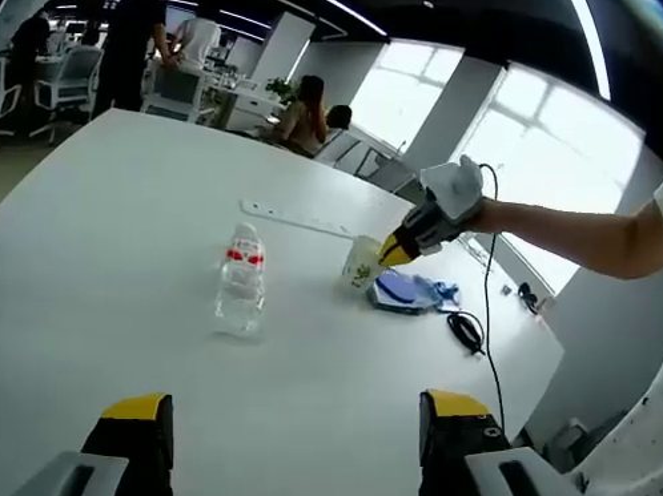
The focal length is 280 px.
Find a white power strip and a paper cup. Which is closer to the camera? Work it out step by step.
White power strip: at (257, 209), depth ≈ 56.2 cm
Paper cup: at (361, 269), depth ≈ 43.8 cm
Comparison: 43.8 < 56.2
Answer: paper cup
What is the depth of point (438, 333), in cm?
51.7
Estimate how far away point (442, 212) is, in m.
0.341
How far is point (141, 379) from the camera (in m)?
0.214
